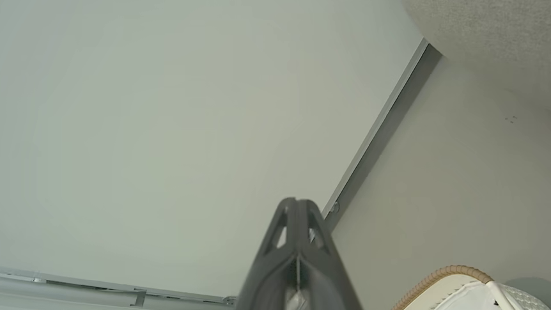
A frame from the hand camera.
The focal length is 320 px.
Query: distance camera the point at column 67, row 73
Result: around 24 in
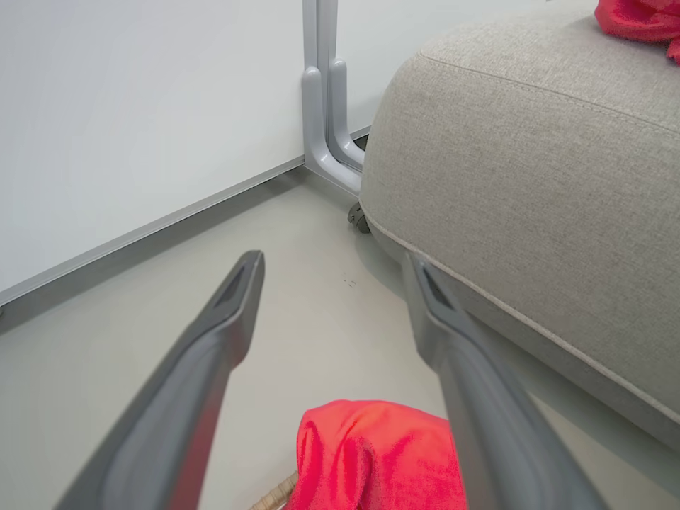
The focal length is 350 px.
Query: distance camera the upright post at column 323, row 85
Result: around 24 in
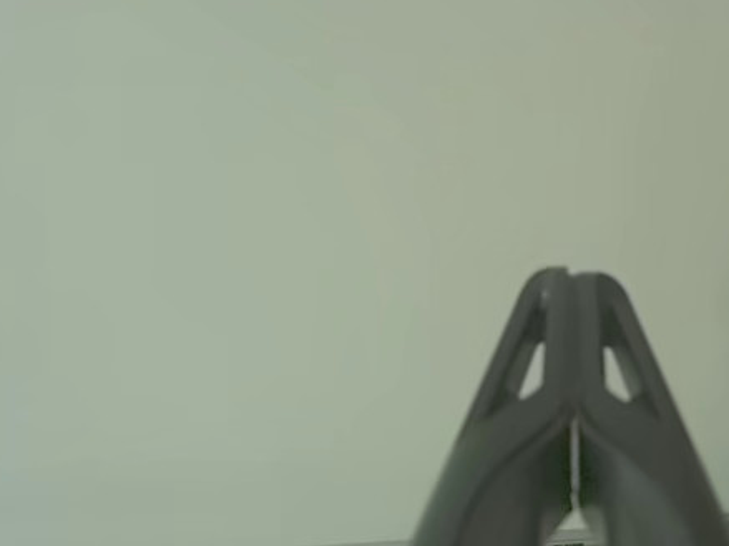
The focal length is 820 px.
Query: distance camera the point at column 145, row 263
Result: around 33 in
